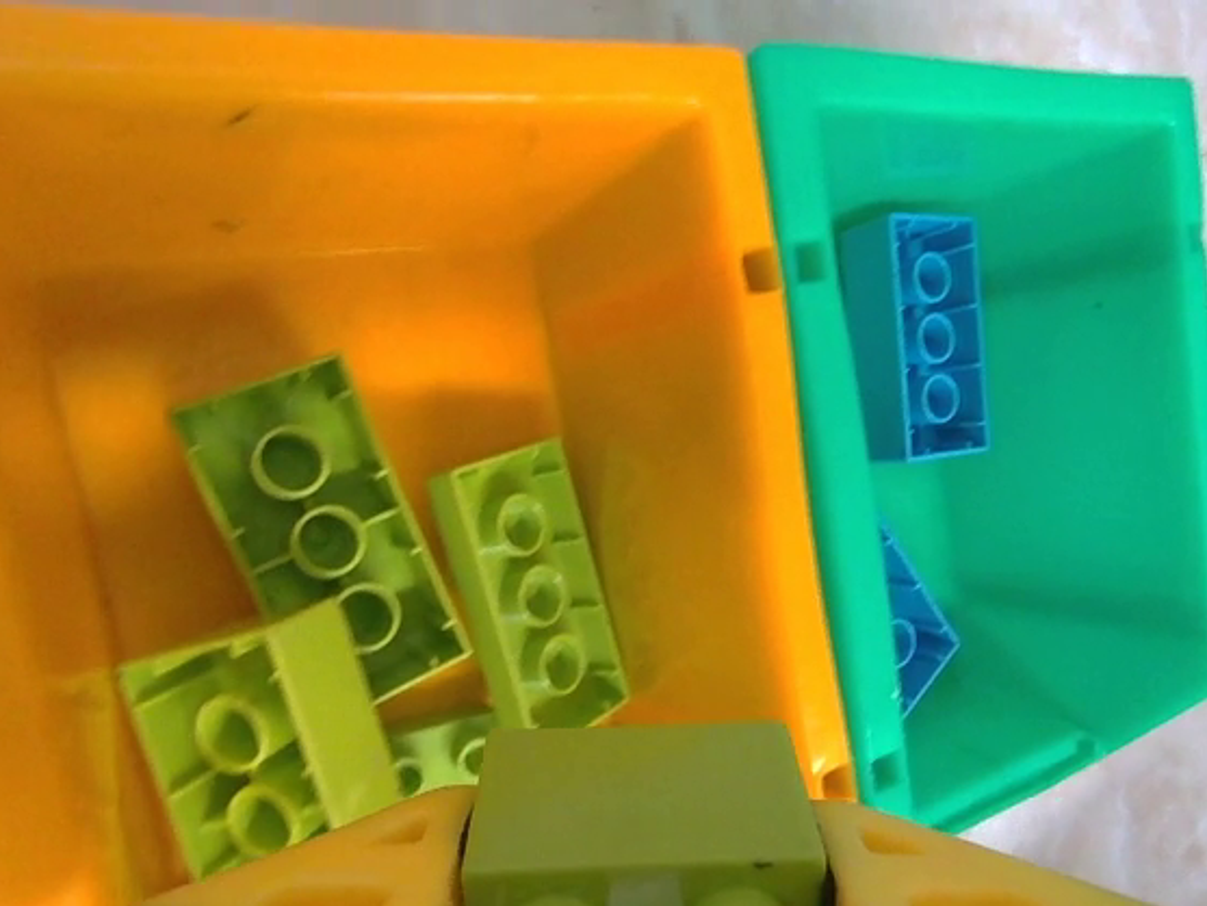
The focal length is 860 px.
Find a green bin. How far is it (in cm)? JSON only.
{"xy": [1091, 629], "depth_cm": 22.9}
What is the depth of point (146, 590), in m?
0.162
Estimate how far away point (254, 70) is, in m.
0.101
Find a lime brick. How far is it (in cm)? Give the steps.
Position in the image: (636, 807)
Edges: (462, 881), (828, 881)
Size in the image = 828 - 462 = 366 px
Physical size ≈ 3.1 cm
Distance from the camera = focal length × physical size / size in the image = 860 × 3.1 / 366 = 7.3 cm
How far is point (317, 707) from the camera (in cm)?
13.6
